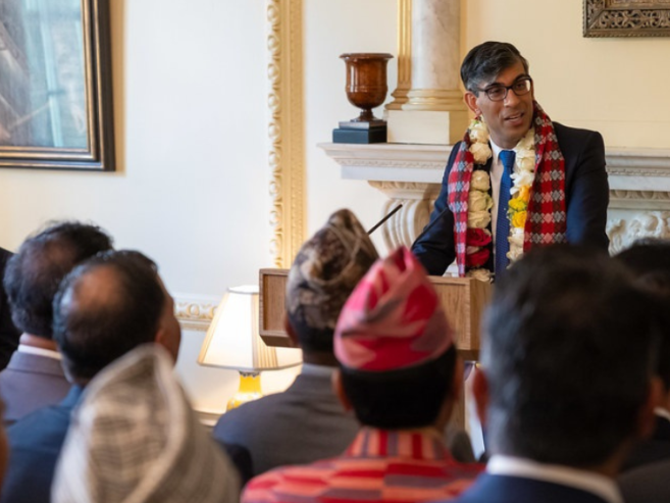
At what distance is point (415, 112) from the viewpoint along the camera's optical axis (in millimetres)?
9445

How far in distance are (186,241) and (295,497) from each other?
7.85 m

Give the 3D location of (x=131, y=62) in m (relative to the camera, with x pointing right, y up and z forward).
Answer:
(-1.01, 0.93, 10.94)

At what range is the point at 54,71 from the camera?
11.1m

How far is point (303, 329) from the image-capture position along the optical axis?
407cm

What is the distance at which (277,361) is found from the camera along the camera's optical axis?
970 cm

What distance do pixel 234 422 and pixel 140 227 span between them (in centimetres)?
713

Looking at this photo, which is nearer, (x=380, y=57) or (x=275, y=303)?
(x=275, y=303)

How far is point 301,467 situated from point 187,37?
7.54m

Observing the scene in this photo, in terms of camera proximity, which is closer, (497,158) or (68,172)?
(497,158)

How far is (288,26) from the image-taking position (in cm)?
1023

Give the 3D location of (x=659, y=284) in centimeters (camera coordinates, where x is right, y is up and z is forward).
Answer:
(55, -6, 379)

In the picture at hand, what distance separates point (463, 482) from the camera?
3176 millimetres

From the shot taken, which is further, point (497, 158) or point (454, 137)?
point (454, 137)

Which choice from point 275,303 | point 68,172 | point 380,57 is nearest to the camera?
point 275,303

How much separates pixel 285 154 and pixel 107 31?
3.94ft

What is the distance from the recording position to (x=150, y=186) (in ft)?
36.3

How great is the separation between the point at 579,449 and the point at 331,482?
75cm

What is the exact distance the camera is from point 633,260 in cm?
403

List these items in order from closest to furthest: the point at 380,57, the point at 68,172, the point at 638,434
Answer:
the point at 638,434 → the point at 380,57 → the point at 68,172

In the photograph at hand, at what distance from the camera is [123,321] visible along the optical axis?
4058 mm

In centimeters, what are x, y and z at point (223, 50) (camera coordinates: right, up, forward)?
(-53, 96, 1055)

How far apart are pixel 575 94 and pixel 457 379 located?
5987 mm
